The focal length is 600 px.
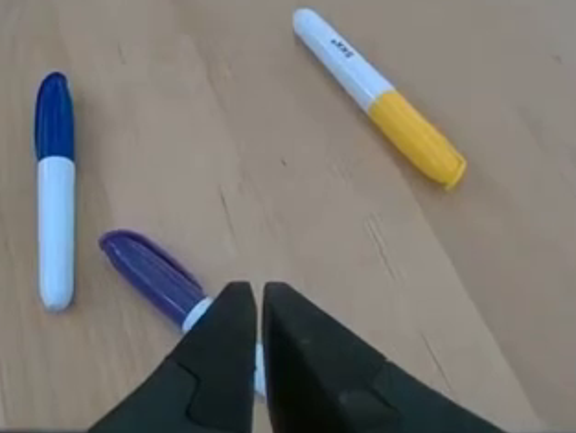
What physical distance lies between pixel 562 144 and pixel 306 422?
0.166m

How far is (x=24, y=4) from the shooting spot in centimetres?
24.0

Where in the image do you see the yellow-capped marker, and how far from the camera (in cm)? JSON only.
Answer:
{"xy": [380, 96], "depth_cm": 20.6}

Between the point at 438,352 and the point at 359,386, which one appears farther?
the point at 438,352

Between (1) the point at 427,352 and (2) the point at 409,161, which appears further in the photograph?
(2) the point at 409,161

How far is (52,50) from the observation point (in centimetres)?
22.8

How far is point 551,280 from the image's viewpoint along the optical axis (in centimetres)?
18.9

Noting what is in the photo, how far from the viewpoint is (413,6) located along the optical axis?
9.46 inches

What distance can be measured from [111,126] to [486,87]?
13.4 centimetres

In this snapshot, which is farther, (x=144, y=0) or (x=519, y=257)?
(x=144, y=0)

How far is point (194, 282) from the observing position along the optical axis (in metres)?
0.178

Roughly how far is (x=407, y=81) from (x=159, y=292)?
11.8 centimetres

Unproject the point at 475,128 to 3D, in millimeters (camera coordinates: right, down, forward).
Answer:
(63, -30, 214)

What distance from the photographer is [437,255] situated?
0.629 feet

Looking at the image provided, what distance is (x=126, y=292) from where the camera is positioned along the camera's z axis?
183 mm

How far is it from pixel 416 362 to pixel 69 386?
101 millimetres

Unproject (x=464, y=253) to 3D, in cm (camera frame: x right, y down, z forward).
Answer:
(5.3, 1.1, 19.2)

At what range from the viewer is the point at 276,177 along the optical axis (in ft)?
0.668
